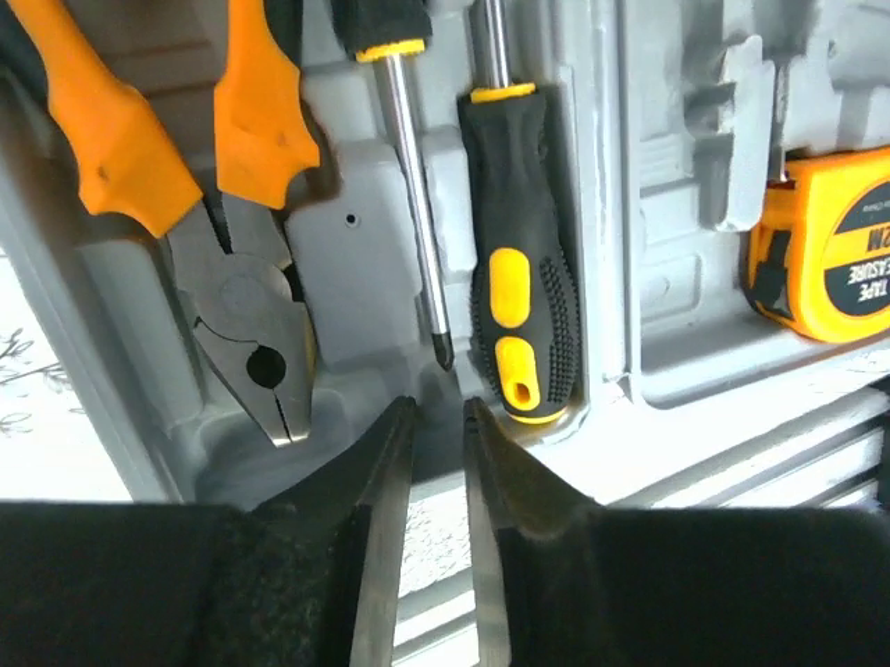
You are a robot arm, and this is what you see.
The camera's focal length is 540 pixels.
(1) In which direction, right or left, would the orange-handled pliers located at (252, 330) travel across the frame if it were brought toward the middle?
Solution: right
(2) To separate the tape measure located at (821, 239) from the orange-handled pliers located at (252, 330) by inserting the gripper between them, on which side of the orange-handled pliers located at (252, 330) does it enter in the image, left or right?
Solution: right
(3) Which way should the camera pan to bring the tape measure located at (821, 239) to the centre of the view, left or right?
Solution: right
